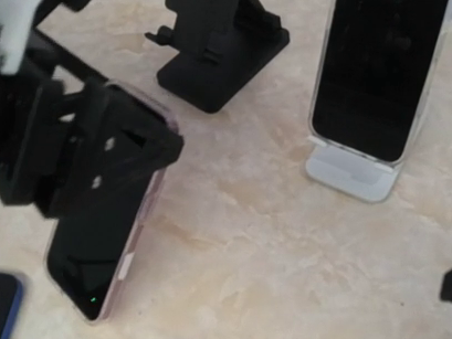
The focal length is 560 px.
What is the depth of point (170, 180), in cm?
43.5
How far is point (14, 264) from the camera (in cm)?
40.1
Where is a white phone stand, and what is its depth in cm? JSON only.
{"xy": [366, 179], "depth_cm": 41.3}
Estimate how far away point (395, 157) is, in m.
0.381
